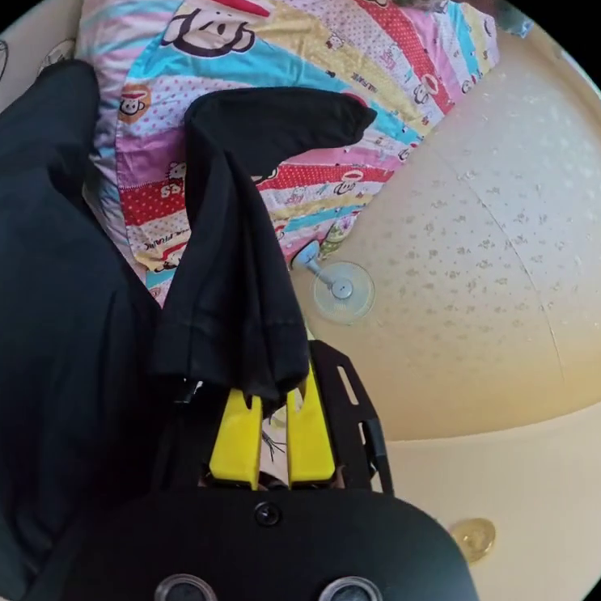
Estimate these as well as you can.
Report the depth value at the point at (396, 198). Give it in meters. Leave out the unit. 1.55
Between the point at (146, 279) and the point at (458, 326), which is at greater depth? point at (458, 326)
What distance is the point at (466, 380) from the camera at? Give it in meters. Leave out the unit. 1.69
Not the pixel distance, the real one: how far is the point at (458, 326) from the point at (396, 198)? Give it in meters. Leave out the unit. 1.09
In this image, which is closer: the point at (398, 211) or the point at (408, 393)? point at (398, 211)
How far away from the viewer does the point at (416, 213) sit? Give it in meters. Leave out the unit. 1.51
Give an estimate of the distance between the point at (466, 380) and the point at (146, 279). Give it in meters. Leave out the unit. 2.40
